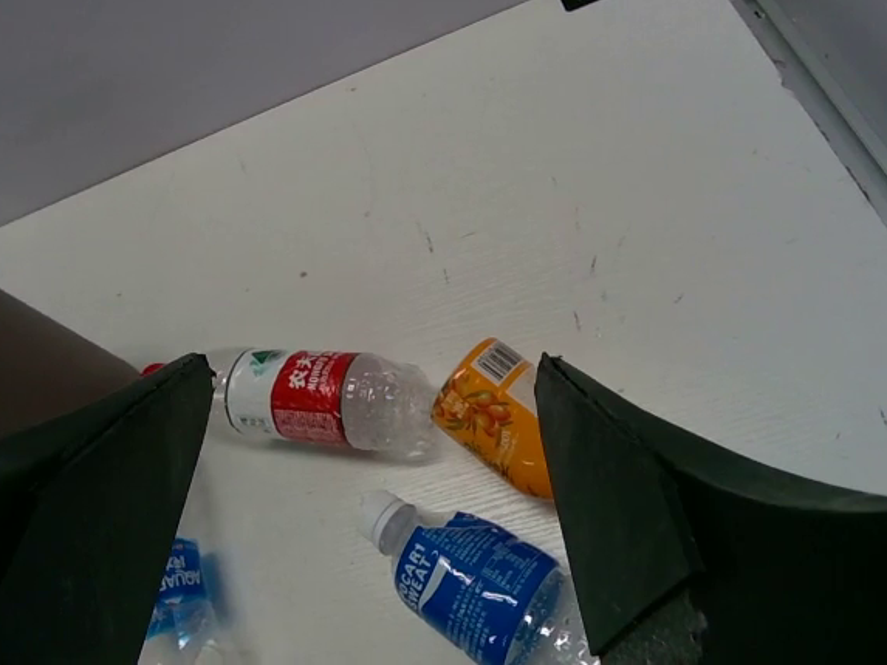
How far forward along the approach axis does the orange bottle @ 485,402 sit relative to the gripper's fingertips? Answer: 0.083 meters.
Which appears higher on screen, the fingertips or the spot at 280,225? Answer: The spot at 280,225.
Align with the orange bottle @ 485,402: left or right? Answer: Right.
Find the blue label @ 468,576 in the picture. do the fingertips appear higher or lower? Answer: Higher.
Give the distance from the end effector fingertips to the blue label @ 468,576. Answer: 0.196 meters.
